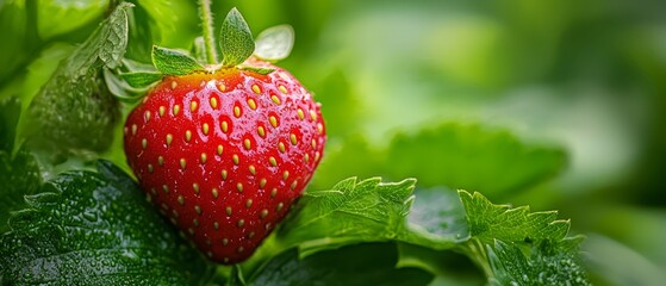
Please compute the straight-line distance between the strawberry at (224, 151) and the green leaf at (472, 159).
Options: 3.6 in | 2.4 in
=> 3.6 in
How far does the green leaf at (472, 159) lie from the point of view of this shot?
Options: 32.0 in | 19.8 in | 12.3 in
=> 12.3 in
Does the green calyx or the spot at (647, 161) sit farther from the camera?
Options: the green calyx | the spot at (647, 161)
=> the spot at (647, 161)
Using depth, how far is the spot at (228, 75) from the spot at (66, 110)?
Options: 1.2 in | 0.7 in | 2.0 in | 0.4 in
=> 1.2 in
